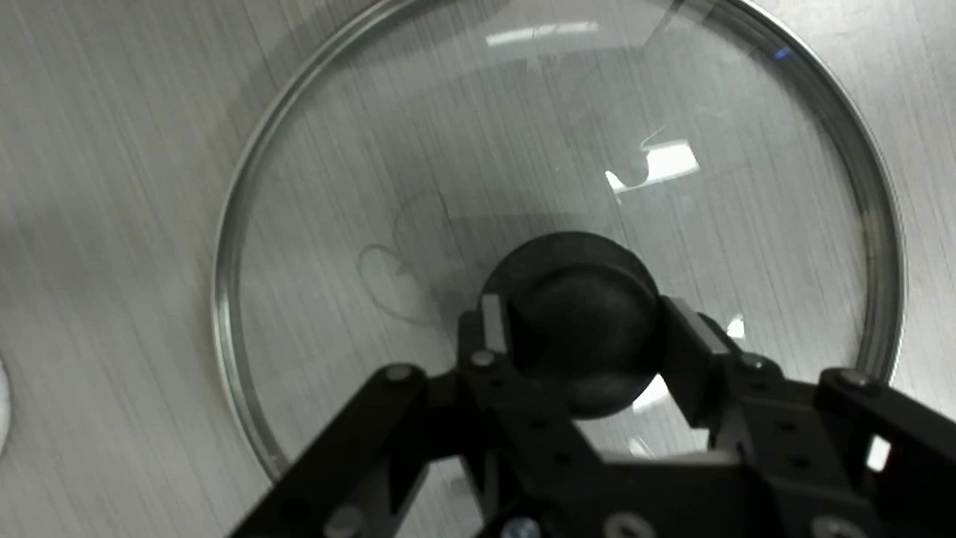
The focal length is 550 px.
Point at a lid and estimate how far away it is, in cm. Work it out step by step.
Position in the image: (486, 124)
Edge pixels: (217, 257), (874, 150)
Apparent size = √((874 − 217)² + (257 − 150)²) = 666 px
True size ≈ 24.3 cm
Depth = focal length × true size / apparent size = 550 × 24.3 / 666 = 20.1 cm
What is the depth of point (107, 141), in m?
0.21
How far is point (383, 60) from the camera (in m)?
0.20
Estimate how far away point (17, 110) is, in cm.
20.6
